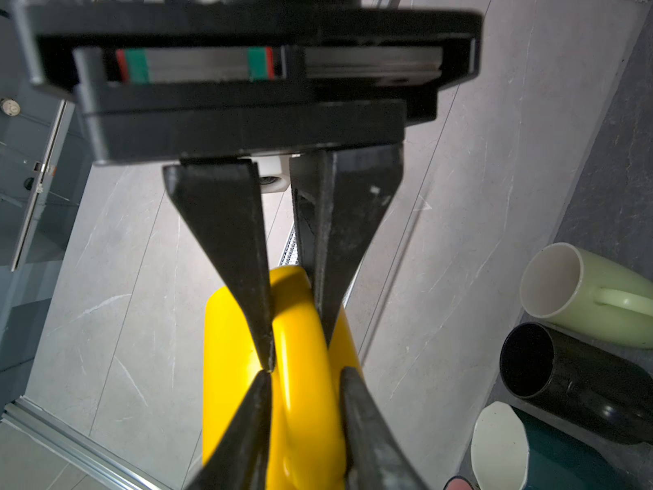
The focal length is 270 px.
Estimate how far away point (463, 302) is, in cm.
51.8
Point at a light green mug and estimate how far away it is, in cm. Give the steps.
Location: (584, 293)
Edge pixels: (590, 336), (616, 264)
Size in pixels = √((616 − 590)² + (336 − 264)²) = 77 px
Actual size ≈ 7.1 cm
Distance from the camera = focal length × actual size ÷ size in pixels = 270 × 7.1 ÷ 77 = 24.9 cm
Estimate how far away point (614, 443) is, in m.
0.28
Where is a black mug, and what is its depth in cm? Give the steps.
Location: (570, 378)
Edge pixels: (576, 424), (609, 353)
Size in pixels = √((609 − 576)² + (424 − 353)²) = 78 px
Actual size ≈ 7.3 cm
Distance from the camera = focal length × actual size ÷ size in pixels = 270 × 7.3 ÷ 78 = 25.3 cm
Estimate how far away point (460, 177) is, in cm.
52.0
